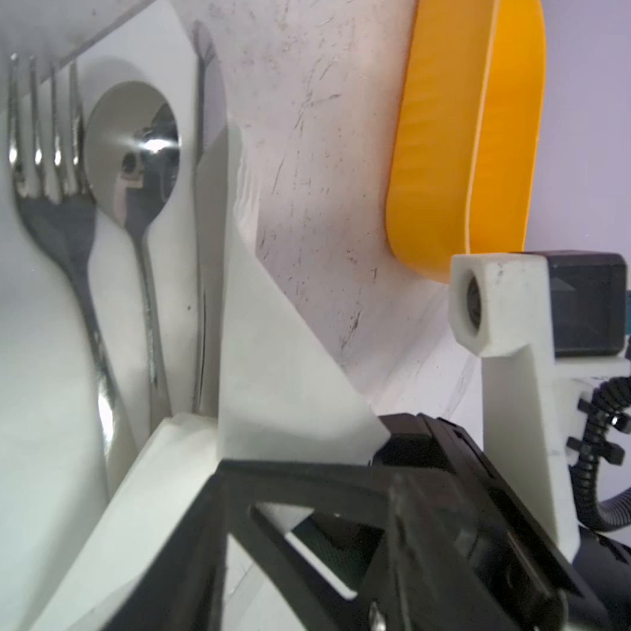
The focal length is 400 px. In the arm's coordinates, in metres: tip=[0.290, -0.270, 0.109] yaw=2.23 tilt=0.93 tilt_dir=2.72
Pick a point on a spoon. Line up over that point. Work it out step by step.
Spoon: at (132, 154)
Where the gripper would land: (124, 400)
Error right in the image ≈ 0.005 m
Error up in the image ≈ 0.087 m
Image right, in the arm's axes = (cos(yaw), sin(yaw)) = (cos(2.23), sin(2.23)) = (-0.612, 0.790)
Image up, in the arm's axes = (-sin(yaw), cos(yaw)) = (-0.790, -0.612)
Move = error right × image right + error up × image up = 0.005 × (-0.612, 0.790) + 0.087 × (-0.790, -0.612) = (-0.072, -0.049) m
Target = tip + move = (0.290, -0.270) + (-0.072, -0.049) = (0.218, -0.319) m
Length of the move = √((-0.072)² + (-0.049)²) = 0.087 m
Lined up before the move (within 0.02 m)? 0.087 ≥ 0.02, so no
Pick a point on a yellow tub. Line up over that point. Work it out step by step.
Yellow tub: at (459, 188)
Where the gripper would land: (124, 400)
Error right in the image ≈ 0.180 m
Error up in the image ≈ 0.086 m
Image right, in the arm's axes = (cos(yaw), sin(yaw)) = (cos(2.23), sin(2.23)) = (-0.612, 0.790)
Image up, in the arm's axes = (-sin(yaw), cos(yaw)) = (-0.790, -0.612)
Move = error right × image right + error up × image up = 0.180 × (-0.612, 0.790) + 0.086 × (-0.790, -0.612) = (-0.178, 0.090) m
Target = tip + move = (0.290, -0.270) + (-0.178, 0.090) = (0.112, -0.180) m
Length of the move = √((-0.178)² + 0.090²) = 0.199 m
Lined up before the move (within 0.02 m)? 0.199 ≥ 0.02, so no
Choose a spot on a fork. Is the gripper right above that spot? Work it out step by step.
Fork: at (49, 183)
Where the gripper would land: (124, 400)
Error right in the image ≈ -0.022 m
Error up in the image ≈ 0.074 m
Image right, in the arm's axes = (cos(yaw), sin(yaw)) = (cos(2.23), sin(2.23)) = (-0.612, 0.790)
Image up, in the arm's axes = (-sin(yaw), cos(yaw)) = (-0.790, -0.612)
Move = error right × image right + error up × image up = -0.022 × (-0.612, 0.790) + 0.074 × (-0.790, -0.612) = (-0.045, -0.063) m
Target = tip + move = (0.290, -0.270) + (-0.045, -0.063) = (0.245, -0.333) m
Length of the move = √((-0.045)² + (-0.063)²) = 0.077 m
Lined up (within 0.02 m)? 0.077 ≥ 0.02, so no
